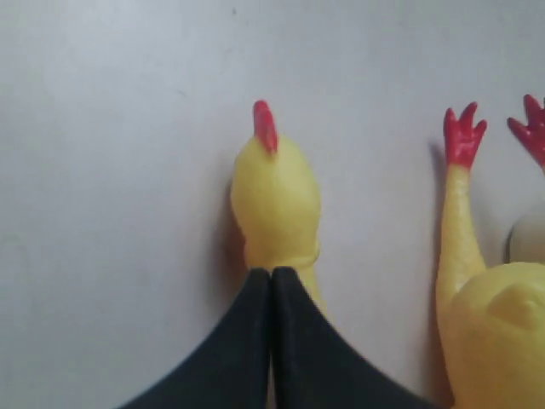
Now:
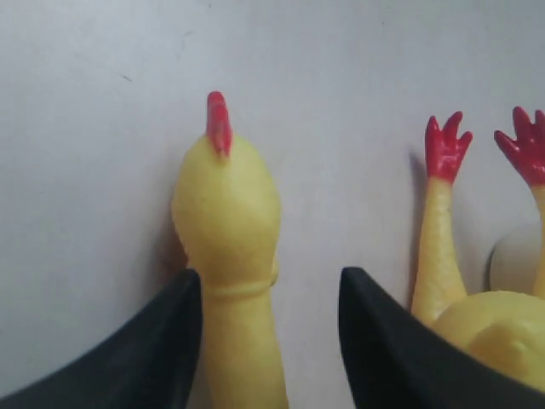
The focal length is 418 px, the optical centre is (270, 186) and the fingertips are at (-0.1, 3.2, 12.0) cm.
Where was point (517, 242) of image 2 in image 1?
[533, 221]
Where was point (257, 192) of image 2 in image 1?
[301, 182]
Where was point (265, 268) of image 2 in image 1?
[309, 245]
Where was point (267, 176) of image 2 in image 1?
[308, 168]
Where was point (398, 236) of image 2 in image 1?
[421, 220]
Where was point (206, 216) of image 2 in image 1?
[261, 203]
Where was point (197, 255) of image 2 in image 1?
[254, 236]
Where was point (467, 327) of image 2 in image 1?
[485, 293]
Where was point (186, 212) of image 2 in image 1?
[245, 202]
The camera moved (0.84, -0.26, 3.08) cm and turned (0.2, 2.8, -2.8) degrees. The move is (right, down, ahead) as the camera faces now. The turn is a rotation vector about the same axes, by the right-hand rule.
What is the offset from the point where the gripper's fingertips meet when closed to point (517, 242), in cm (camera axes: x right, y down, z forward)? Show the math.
Same point in image 1: (533, 221)
Lens distortion: small
With the camera's turn undone = (533, 221) rotated by (-0.2, -2.8, 2.8) degrees = (503, 233)
Disparity in x = 503 - 517 = -14 px
Pixels from centre = 503 - 270 = 233 px
Depth = (focal length * move right - pixels from centre * move ahead) / disparity = (418 * 0.84 - 233 * 3.08) / (-14) = (351.12 - 717.64) / (-14) = -366.52 / (-14) = 26.2 cm
Right of the camera ≈ 15.2 cm
Down from the camera ≈ 3.4 cm
From the fingertips = (right, down, depth) - fingertips = (15.2, 3.4, 26.2) - (-0.1, 3.2, 12.0) = (15.3, 0.2, 14.2) cm
Between the fingers? no
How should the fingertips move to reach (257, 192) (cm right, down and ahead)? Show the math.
Same point in image 1: (301, 182)
Lens distortion: small
With the camera's turn undone = (301, 182) rotated by (-0.2, -2.8, 2.8) degrees = (281, 184)
Disparity in x = 281 - 257 = 24 px
Pixels from centre = 281 - 270 = 11 px
Depth = (focal length * move right - pixels from centre * move ahead) / disparity = (418 * 0.84 - 11 * 3.08) / 24 = (351.12 - 33.88) / 24 = 317.24 / 24 = 13.2 cm
Right of the camera = (x - centre x) * depth / focal length = (257 - 270) * 13.2 / 418 = -0.4 cm
Down from the camera = (y - centre y) * depth / focal length = (192 - 186) * 13.2 / 418 = 0.2 cm
From the fingertips = (right, down, depth) - fingertips = (-0.4, 0.2, 13.2) - (-0.1, 3.2, 12.0) = (-0.3, -3.0, 1.2) cm
Between the fingers? no
